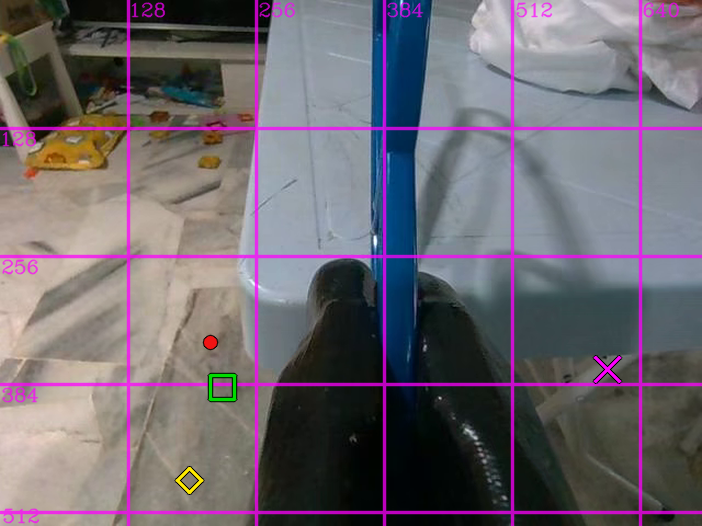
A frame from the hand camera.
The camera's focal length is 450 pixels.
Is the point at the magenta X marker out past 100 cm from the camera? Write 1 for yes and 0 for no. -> 0
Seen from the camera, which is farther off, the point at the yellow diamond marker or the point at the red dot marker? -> point at the red dot marker
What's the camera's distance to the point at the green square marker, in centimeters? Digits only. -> 96.3
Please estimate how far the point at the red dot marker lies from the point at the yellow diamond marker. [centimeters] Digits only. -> 32.2
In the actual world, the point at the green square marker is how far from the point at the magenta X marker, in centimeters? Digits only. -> 74.3
